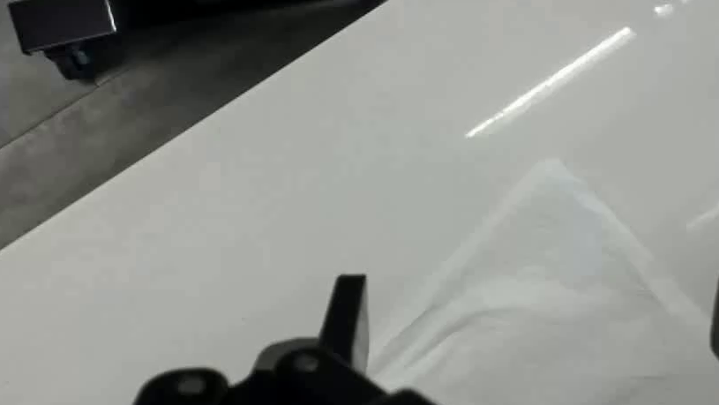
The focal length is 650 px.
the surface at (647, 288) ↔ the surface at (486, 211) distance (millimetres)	100
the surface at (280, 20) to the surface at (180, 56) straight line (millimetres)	177
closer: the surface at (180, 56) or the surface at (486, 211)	surface at (486, 211)
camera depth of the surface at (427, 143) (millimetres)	328
